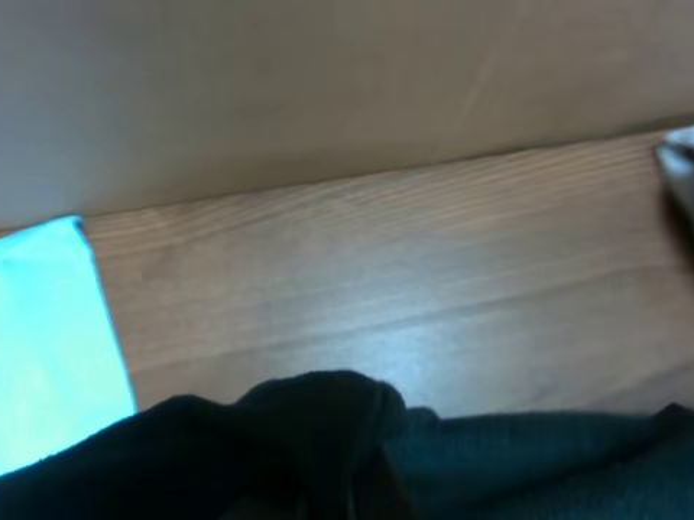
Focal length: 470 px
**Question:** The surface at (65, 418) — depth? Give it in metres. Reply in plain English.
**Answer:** Seen from the camera, the surface at (65, 418) lies at a depth of 0.404 m.

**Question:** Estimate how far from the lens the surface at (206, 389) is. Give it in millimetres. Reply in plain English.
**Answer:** Along the camera's viewing axis, the surface at (206, 389) is 429 mm out.

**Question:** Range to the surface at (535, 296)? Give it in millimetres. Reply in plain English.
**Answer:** The camera is separated from the surface at (535, 296) by 484 mm.

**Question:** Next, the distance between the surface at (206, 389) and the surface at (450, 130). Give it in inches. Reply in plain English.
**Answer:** In the real scene, the surface at (206, 389) and the surface at (450, 130) are separated by 13.4 in, point to point.

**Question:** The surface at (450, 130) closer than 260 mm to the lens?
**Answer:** No

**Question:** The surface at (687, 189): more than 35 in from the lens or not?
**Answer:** No

